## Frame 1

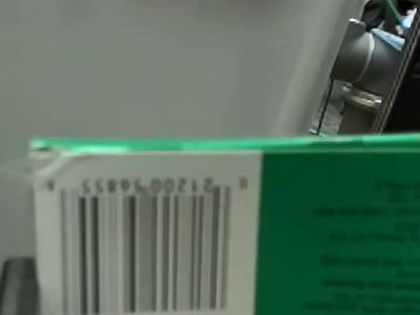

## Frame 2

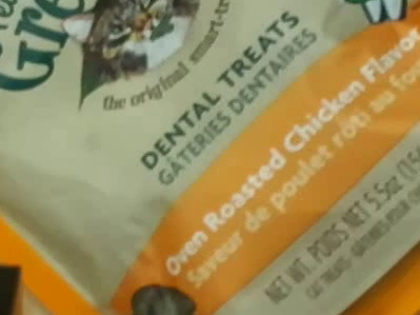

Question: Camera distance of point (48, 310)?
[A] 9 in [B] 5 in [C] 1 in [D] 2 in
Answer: [A]

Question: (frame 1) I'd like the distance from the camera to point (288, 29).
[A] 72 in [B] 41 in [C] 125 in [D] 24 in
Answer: [B]

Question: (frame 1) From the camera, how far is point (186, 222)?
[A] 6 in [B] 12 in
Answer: [A]

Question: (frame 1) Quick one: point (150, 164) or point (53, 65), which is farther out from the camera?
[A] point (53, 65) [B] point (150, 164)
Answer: [A]

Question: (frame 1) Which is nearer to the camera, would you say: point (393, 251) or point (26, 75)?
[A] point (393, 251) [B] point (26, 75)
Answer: [A]

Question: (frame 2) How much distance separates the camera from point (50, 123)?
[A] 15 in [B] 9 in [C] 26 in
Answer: [B]

